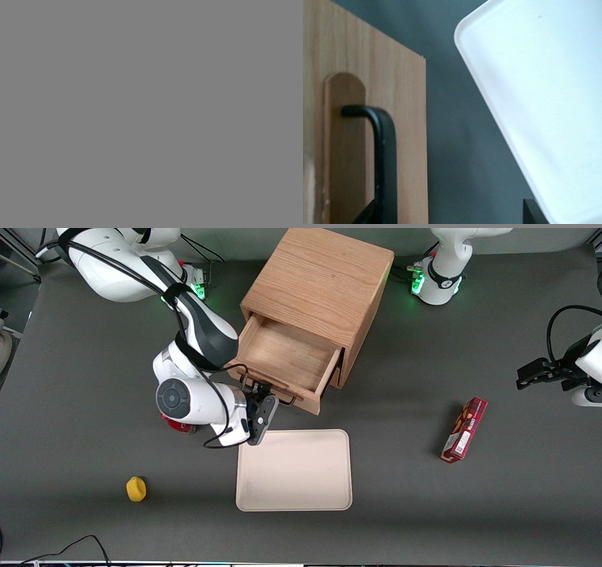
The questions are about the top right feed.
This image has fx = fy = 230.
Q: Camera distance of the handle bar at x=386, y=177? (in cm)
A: Around 13.1 centimeters
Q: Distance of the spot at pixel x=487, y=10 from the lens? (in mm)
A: Around 398 millimeters
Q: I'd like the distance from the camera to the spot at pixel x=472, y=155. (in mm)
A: Around 391 millimeters
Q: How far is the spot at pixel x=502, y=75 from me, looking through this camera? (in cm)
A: Around 37.9 centimeters
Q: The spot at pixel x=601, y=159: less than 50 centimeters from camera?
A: Yes
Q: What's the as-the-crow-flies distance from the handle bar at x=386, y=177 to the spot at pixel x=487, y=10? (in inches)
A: Around 13.9 inches
